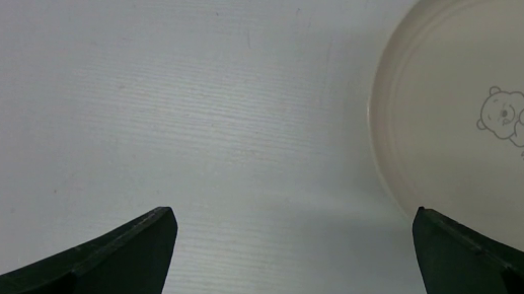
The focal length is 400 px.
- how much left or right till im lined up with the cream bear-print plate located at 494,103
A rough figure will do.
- right 13 cm
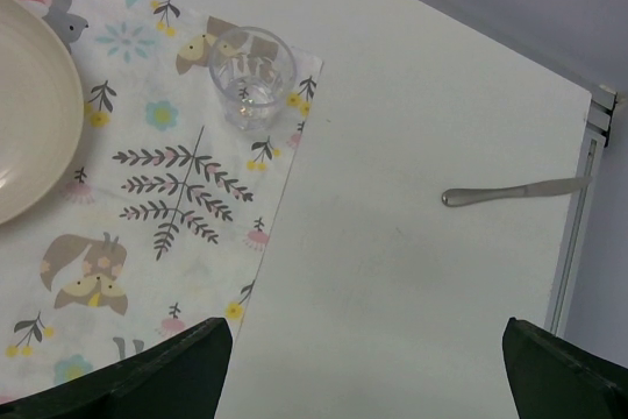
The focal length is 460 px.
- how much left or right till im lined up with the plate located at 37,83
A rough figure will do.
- left 26 cm
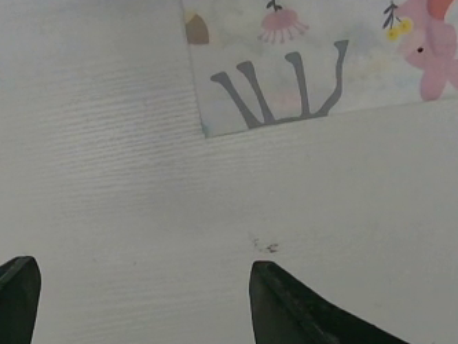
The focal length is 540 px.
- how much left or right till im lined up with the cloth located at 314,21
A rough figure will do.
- right 8 cm
